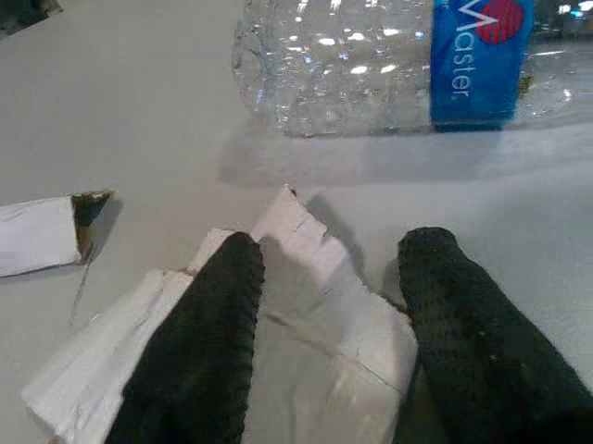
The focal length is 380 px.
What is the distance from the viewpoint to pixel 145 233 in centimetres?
15.0

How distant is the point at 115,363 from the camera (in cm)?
10.5

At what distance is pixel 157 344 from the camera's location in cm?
6.5

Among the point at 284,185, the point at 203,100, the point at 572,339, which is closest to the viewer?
the point at 572,339

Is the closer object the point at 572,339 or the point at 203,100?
the point at 572,339

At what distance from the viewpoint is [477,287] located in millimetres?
74

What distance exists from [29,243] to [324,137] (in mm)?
124

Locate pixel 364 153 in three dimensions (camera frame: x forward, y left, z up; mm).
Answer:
(136, -24, 25)

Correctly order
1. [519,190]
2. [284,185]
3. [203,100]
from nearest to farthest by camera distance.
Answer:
[519,190] < [284,185] < [203,100]

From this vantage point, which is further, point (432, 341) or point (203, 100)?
point (203, 100)

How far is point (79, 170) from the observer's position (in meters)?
0.199

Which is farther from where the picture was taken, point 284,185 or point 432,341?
point 284,185

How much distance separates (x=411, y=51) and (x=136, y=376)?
4.01 inches

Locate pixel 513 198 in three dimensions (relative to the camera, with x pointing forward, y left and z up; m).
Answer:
(0.106, -0.060, 0.007)

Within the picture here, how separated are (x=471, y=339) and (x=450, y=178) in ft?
0.214

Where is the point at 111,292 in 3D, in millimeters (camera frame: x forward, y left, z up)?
(135, 68, -25)

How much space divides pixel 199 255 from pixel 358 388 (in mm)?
69

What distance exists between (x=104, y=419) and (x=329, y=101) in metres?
0.113

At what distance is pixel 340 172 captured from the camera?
0.135 meters

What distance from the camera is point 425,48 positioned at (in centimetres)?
10.2

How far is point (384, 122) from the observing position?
0.128 m

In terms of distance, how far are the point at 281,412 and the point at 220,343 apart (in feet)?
0.112

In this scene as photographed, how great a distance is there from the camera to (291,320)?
0.334ft
